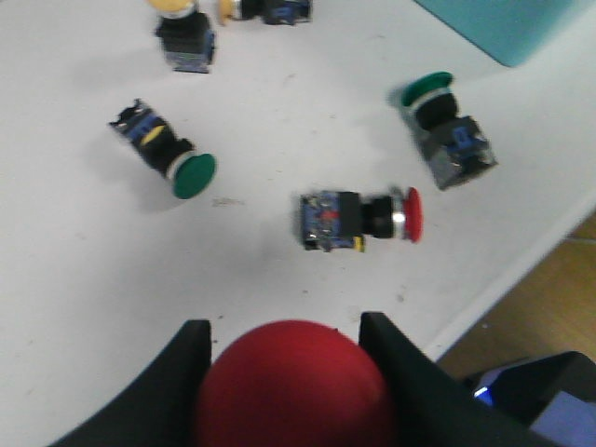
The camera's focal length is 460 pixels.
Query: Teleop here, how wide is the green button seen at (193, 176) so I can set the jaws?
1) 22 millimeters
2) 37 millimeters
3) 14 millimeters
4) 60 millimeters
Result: 2
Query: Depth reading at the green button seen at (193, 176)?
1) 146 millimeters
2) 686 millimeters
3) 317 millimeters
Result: 3
